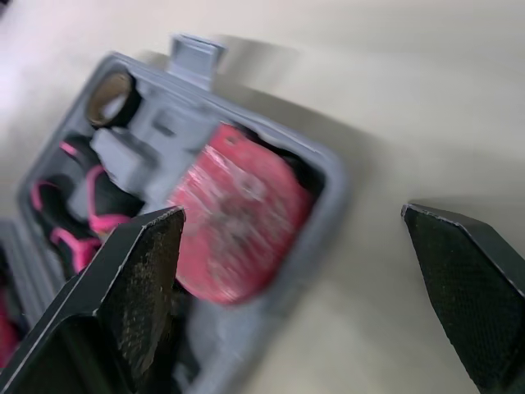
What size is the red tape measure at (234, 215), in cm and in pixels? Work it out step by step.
True size: about 5.4 cm
Edge pixels: (188, 289), (274, 154)
Apparent size = sqrt((274 - 188)^2 + (289 - 154)^2) = 160 px
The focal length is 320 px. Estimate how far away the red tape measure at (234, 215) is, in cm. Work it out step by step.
Distance from the camera = focal length * true size / apparent size = 320 * 5.4 / 160 = 10.8 cm
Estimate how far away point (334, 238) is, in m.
0.099
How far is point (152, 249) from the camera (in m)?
0.075
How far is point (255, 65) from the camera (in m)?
0.142
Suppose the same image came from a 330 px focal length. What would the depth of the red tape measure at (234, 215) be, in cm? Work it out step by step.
Distance from the camera = focal length * true size / apparent size = 330 * 5.4 / 160 = 11.1 cm
